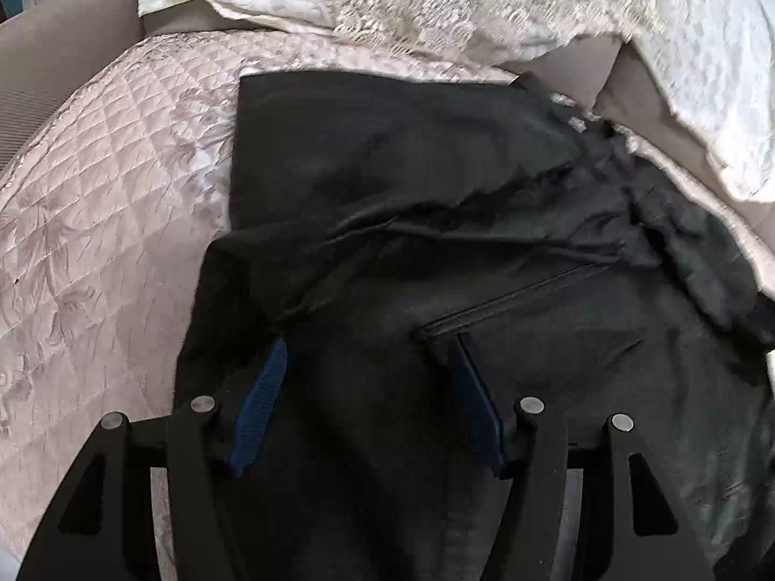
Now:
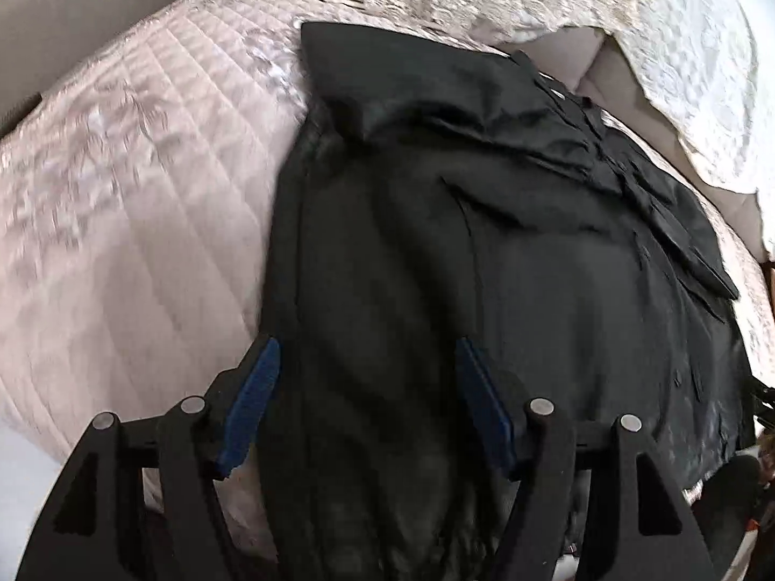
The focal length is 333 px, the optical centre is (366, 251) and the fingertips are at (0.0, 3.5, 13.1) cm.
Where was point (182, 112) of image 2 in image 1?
[85, 244]
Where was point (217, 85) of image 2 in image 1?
[126, 195]
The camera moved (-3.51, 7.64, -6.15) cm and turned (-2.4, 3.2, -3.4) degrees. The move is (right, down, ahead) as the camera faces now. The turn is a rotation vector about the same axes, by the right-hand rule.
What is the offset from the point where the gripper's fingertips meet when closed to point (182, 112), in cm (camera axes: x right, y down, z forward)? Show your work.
In image 1: (85, 244)
Lens distortion: too large to triangulate
Depth by eye ≈ 18.4 cm
Right of the camera ≈ -12.3 cm
Down from the camera ≈ -9.3 cm
From the fingertips = (right, down, depth) − fingertips = (-12.3, -9.3, 18.4) − (0.0, 3.5, 13.1) = (-12.3, -12.8, 5.3) cm
Between the fingers? no
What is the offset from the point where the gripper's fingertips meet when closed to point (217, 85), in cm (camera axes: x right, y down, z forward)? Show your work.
In image 1: (126, 195)
Lens distortion: too large to triangulate
Depth by eye ≈ 20.7 cm
Right of the camera ≈ -11.1 cm
Down from the camera ≈ -12.4 cm
From the fingertips = (right, down, depth) − fingertips = (-11.1, -12.4, 20.7) − (0.0, 3.5, 13.1) = (-11.1, -15.9, 7.6) cm
Between the fingers? no
